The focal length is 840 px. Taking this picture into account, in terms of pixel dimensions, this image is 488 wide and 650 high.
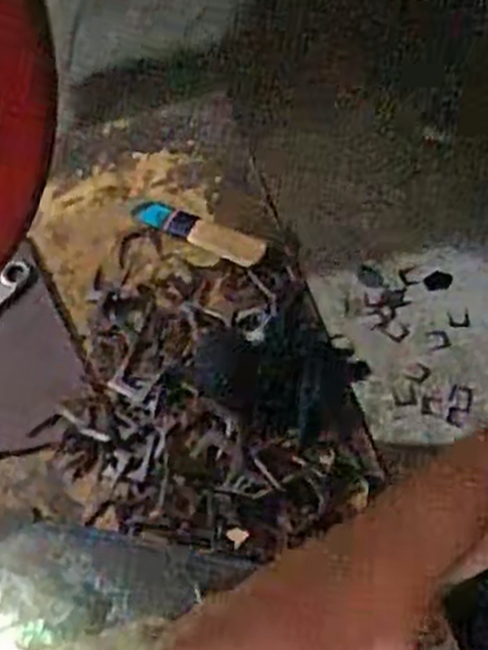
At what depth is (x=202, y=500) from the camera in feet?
1.911

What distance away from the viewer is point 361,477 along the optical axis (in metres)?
0.582

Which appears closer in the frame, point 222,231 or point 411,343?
point 222,231

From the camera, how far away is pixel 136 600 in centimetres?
46.9

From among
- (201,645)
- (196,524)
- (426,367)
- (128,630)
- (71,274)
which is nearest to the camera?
(201,645)

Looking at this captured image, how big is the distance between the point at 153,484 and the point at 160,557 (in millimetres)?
105

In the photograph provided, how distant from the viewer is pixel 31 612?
47.2 centimetres

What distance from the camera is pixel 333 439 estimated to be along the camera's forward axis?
23.35 inches

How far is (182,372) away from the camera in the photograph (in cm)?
62.0

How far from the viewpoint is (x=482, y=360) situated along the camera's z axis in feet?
4.877

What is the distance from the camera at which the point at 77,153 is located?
732 mm

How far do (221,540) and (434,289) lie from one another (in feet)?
3.517

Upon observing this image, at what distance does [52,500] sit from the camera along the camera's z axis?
0.594m

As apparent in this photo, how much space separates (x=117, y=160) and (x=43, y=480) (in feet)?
0.940

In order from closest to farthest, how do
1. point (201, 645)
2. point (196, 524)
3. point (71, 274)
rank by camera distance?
1. point (201, 645)
2. point (196, 524)
3. point (71, 274)

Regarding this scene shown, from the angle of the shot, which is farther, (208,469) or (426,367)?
(426,367)

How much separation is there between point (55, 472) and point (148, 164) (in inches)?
11.04

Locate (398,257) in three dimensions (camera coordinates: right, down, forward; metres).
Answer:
(0.286, -0.127, 1.580)

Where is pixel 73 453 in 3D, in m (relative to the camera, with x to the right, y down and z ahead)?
(-0.121, 0.091, 0.609)

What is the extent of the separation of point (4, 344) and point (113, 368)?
89 millimetres

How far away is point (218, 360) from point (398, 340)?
944mm

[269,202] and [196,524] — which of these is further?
[269,202]

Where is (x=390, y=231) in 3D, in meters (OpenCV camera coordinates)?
(0.265, -0.169, 1.537)
